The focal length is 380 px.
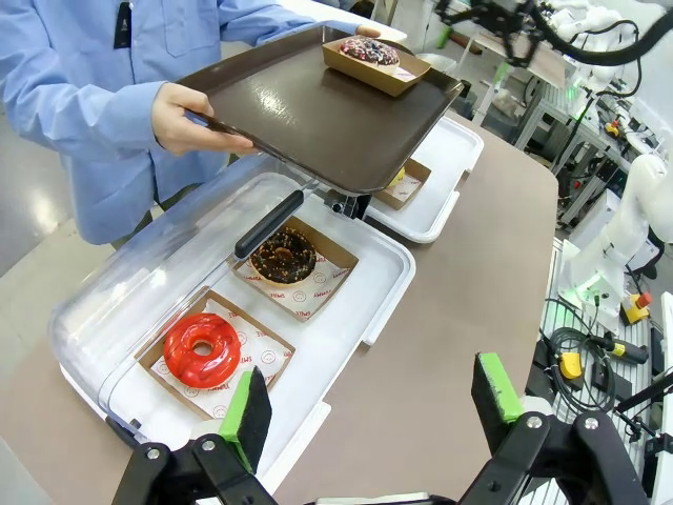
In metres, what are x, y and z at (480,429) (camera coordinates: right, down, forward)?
(0.197, 0.234, 0.459)

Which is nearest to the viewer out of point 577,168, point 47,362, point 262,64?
point 47,362

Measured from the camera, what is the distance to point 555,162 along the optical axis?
2.151 metres

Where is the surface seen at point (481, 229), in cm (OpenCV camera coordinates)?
(28.1, -5.4, 70.1)

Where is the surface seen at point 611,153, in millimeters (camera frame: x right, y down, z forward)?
(1610, -612, 1757)

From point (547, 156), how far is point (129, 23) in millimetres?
2951

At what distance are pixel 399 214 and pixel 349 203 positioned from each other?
12.3 centimetres

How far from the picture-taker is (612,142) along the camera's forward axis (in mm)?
1791

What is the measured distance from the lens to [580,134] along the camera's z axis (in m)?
1.833

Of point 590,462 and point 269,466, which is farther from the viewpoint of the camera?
point 269,466

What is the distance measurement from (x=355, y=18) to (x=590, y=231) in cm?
171.9

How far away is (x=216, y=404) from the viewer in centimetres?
40.0

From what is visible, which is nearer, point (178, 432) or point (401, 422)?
point (178, 432)

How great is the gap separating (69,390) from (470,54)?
5258mm

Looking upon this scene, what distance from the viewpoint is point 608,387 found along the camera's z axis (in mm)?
692

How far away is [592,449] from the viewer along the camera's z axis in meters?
0.074

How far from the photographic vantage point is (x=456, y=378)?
499 millimetres

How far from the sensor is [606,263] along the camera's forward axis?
0.775 metres

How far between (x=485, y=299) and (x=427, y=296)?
111 millimetres

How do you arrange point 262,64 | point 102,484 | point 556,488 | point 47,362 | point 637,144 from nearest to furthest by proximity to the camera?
point 102,484 → point 47,362 → point 262,64 → point 556,488 → point 637,144

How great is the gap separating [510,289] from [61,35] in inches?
31.29

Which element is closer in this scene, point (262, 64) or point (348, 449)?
point (348, 449)

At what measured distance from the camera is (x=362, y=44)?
1.697ft
